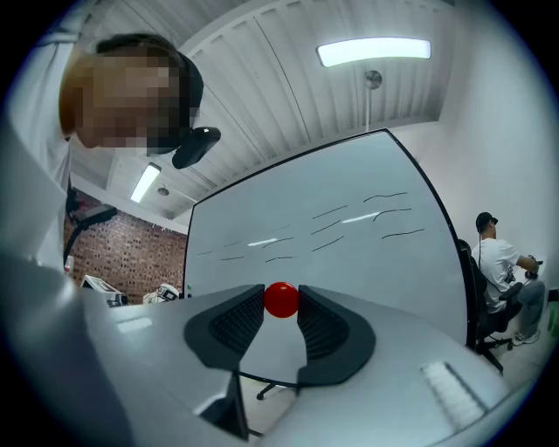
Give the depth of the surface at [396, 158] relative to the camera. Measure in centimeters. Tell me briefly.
I'd say 36.1 centimetres.
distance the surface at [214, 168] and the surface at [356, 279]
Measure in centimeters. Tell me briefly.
Somewhere around 229.4 centimetres.
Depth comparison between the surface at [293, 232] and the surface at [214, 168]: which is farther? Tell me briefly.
The surface at [214, 168], I'd say.
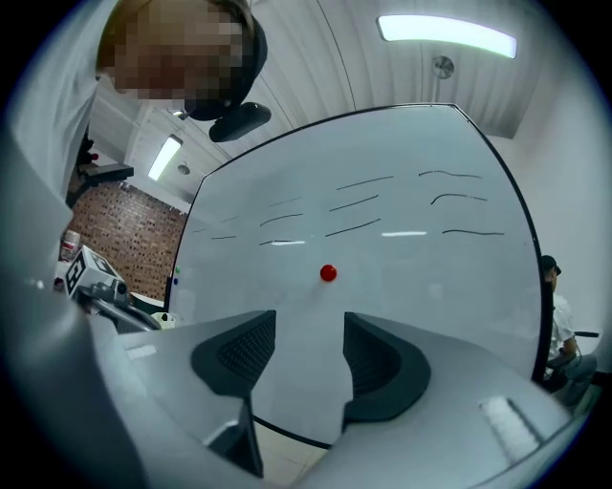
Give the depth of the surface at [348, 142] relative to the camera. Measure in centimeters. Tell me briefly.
I'd say 34.8 centimetres.
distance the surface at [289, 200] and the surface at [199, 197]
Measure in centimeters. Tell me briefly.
Somewhere around 60.6 centimetres.
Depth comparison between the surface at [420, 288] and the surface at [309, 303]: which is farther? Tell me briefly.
The surface at [309, 303], I'd say.
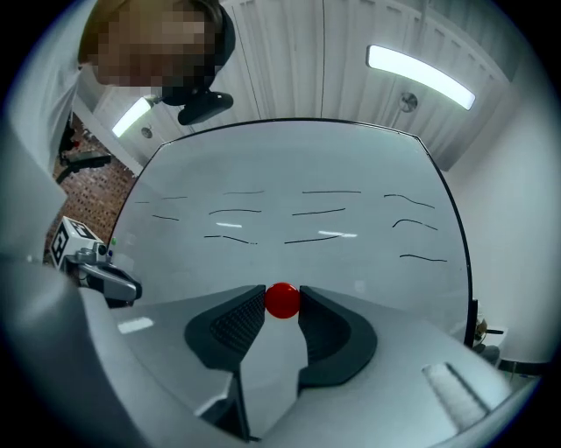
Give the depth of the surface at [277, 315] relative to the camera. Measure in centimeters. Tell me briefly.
I'd say 8.8 centimetres.
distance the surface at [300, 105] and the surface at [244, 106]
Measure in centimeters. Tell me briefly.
Somewhere around 65.5 centimetres.
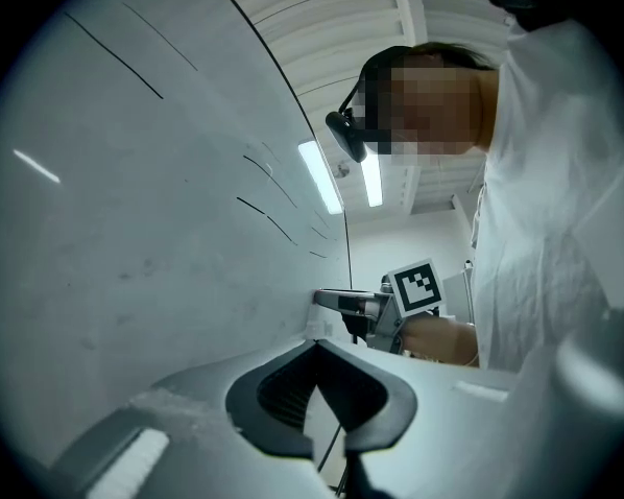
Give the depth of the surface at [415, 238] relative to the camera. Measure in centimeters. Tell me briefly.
I'd say 277.7 centimetres.
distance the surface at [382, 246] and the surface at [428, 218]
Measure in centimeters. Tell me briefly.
Somewhere around 120.6 centimetres.
